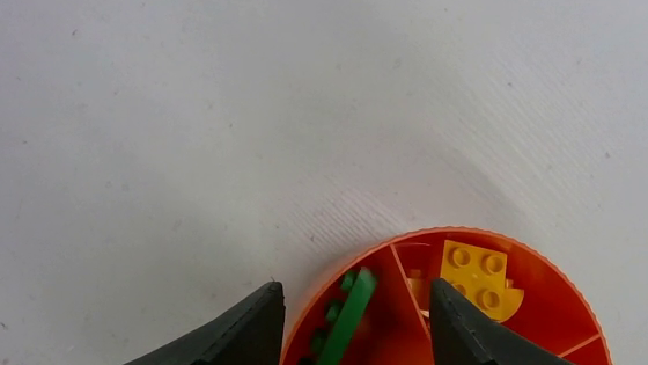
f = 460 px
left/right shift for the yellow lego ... right by 0.05 m
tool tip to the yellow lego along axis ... 0.04 m
